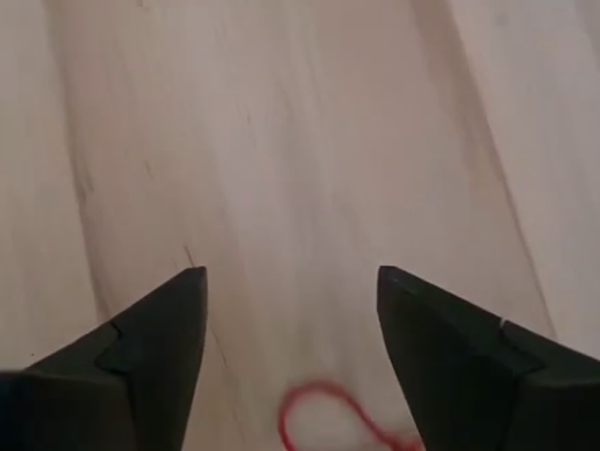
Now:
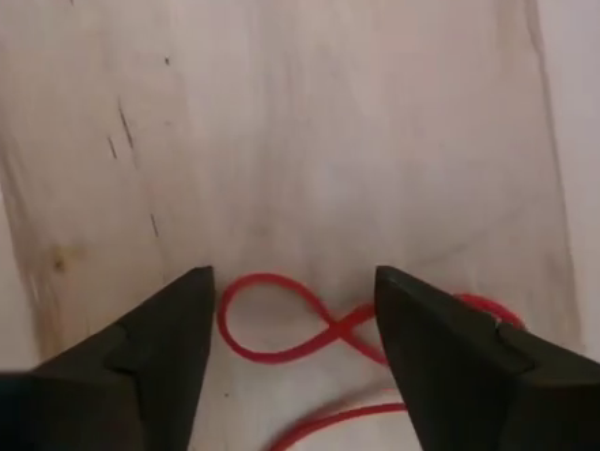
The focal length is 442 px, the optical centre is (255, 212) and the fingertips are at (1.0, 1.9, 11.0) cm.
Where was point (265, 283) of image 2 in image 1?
[312, 393]
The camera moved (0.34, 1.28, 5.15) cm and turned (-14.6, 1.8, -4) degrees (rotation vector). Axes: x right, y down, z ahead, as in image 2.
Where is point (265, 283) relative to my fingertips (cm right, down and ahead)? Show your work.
Same point in image 1: (312, 393)
Lens distortion: too large to triangulate
Depth: about 9.2 cm
Right of the camera = (x - centre x) * depth / focal length = (265 - 255) * 9.2 / 442 = 0.2 cm
Down from the camera = (y - centre y) * depth / focal length = (283 - 212) * 9.2 / 442 = 1.5 cm
From the fingertips = (right, down, depth) - fingertips = (0.2, 1.5, 9.2) - (1.0, 1.9, 11.0) = (-0.8, -0.4, -1.8) cm
Between the fingers? yes
